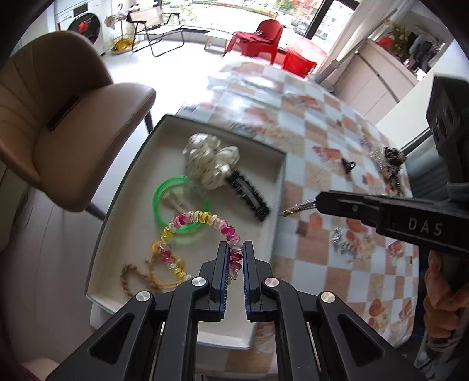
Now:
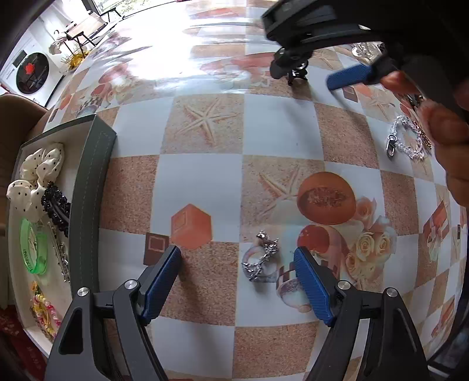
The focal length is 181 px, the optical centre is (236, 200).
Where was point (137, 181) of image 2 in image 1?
[294, 195]
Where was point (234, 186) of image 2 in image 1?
hidden
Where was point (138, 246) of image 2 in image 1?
[295, 224]
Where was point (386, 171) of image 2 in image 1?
hidden
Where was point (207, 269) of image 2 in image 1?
[320, 238]
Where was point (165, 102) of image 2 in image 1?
[301, 161]
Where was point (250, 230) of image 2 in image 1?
[333, 226]
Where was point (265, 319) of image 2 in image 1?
[336, 264]
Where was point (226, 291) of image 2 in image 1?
[326, 249]
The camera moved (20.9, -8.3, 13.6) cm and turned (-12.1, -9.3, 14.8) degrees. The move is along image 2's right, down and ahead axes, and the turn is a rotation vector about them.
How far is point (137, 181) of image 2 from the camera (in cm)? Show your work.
Same point in image 1: (294, 195)
Lens distortion: too large to triangulate
Depth ≈ 12.9 cm
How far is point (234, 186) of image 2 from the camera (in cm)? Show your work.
Same point in image 1: hidden, so can't triangulate
Depth ≈ 12.8 cm
